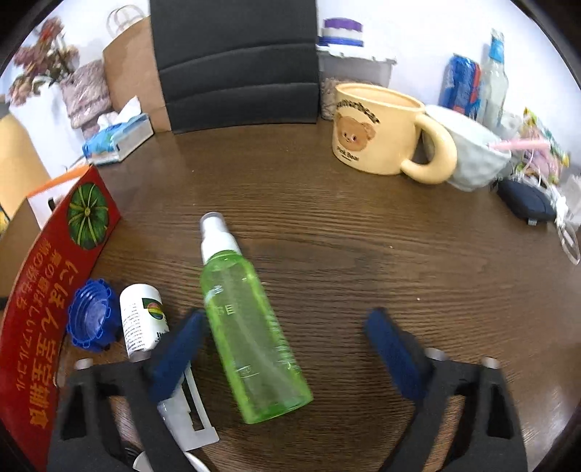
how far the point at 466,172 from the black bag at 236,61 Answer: The estimated distance from the black bag at 236,61 to the point at 466,172 is 320 millimetres.
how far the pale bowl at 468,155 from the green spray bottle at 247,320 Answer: The estimated distance from the green spray bottle at 247,320 to the pale bowl at 468,155 is 232 millimetres.
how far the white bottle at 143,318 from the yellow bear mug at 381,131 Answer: The estimated distance from the yellow bear mug at 381,131 to the white bottle at 143,318 is 225 millimetres.
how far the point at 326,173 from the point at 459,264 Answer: The estimated distance from the point at 459,264 to the point at 326,173 is 148 millimetres.
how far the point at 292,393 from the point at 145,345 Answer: The estimated distance from the point at 145,345 to the point at 292,393 is 73 millimetres.
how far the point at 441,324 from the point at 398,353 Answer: The estimated distance from the point at 398,353 to the point at 441,324 is 67 millimetres.
